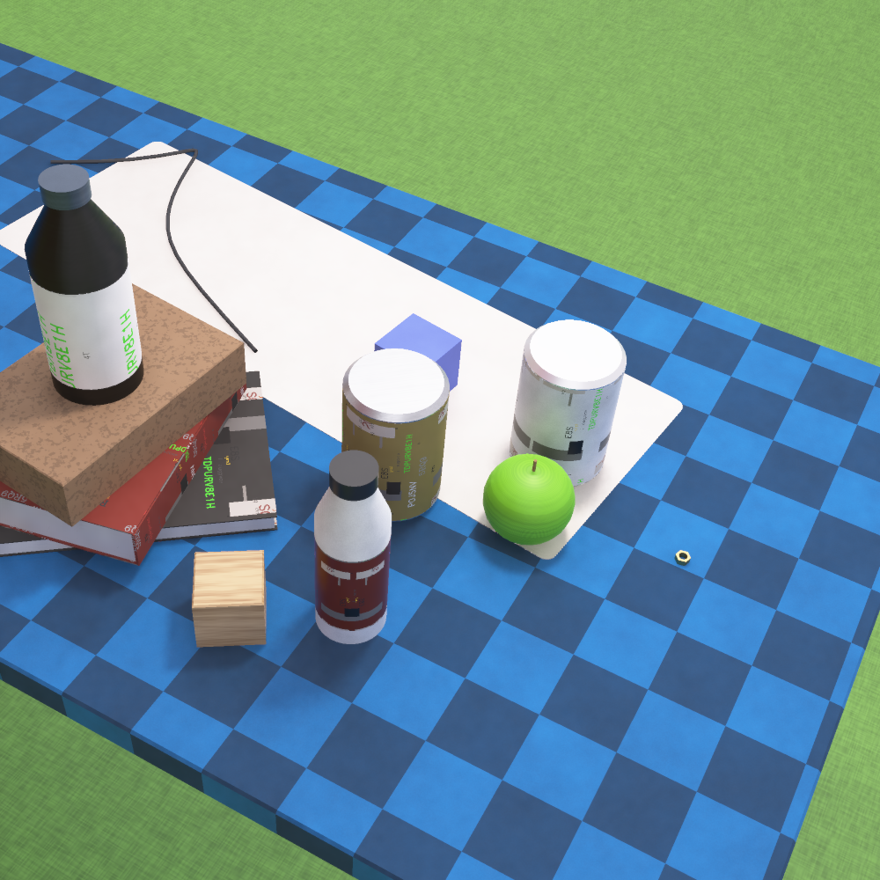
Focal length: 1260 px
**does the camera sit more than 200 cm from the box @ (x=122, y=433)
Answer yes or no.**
no

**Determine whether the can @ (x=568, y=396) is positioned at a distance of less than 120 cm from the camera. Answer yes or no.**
yes

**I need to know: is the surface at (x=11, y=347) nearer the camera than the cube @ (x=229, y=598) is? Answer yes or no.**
no

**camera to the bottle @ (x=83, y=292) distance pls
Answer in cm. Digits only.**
78.9

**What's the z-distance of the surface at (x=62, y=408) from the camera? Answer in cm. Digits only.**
85.4

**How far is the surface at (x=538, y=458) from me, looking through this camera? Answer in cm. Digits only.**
89.4

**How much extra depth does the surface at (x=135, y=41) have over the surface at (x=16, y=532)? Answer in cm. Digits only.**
198.4

